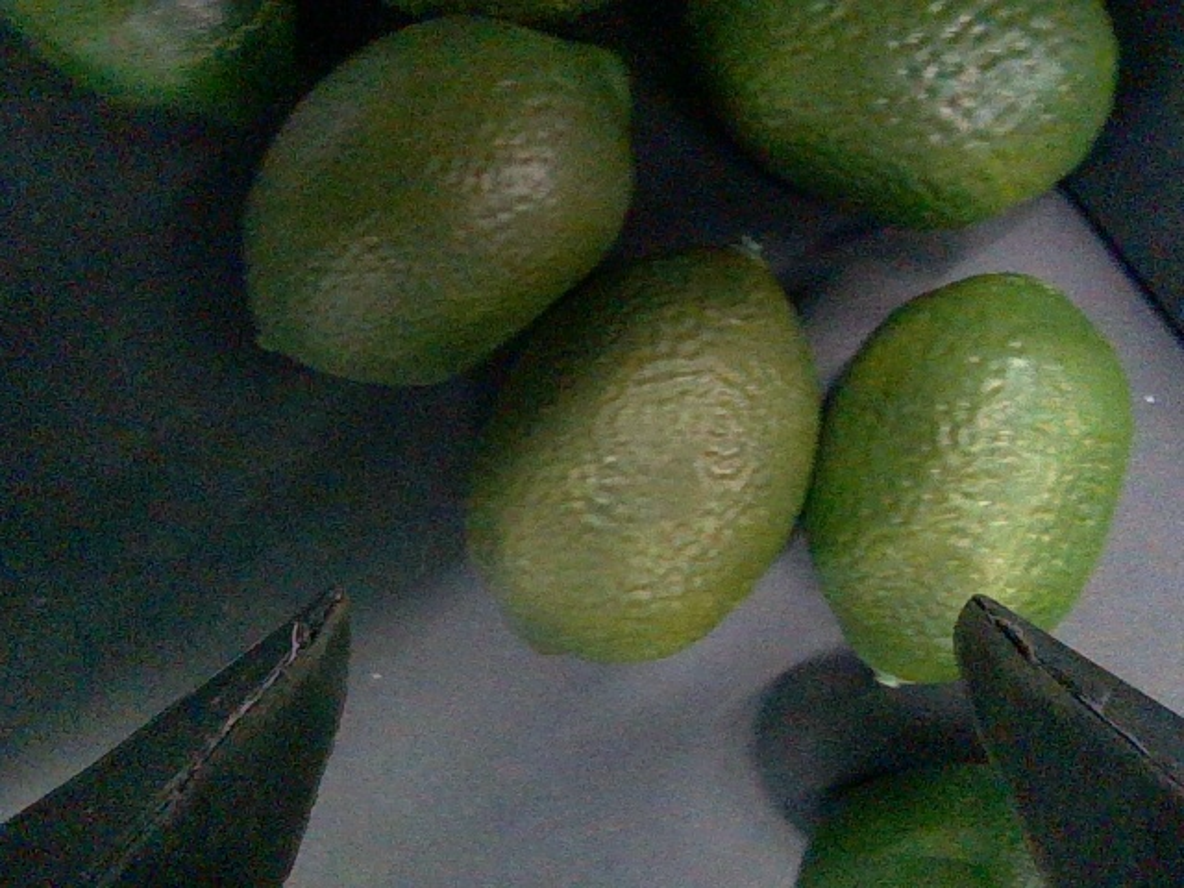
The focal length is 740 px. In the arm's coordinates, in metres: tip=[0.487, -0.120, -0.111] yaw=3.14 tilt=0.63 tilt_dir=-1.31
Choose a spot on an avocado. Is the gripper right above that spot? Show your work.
Avocado: at (646, 454)
Spot straight below the gripper: (670, 592)
Gap right in the picture ≈ -0.005 m
Gap up in the picture ≈ 0.025 m
Picture right, in the arm's axes = (cos(yaw), sin(yaw)) = (cos(3.14), sin(3.14)) = (-1.000, 0.002)
Picture up, in the arm's axes = (-sin(yaw), cos(yaw)) = (-0.002, -1.000)
Move = gap right × picture right + gap up × picture up = -0.005 × (-1.000, 0.002) + 0.025 × (-0.002, -1.000) = (0.005, -0.025) m
Goal = tip + move = (0.487, -0.120) + (0.005, -0.025) = (0.492, -0.145) m
Length of the move = √(0.005² + (-0.025)²) = 0.025 m
Lined up (within 0.02 m)? 0.025 ≥ 0.02, so no
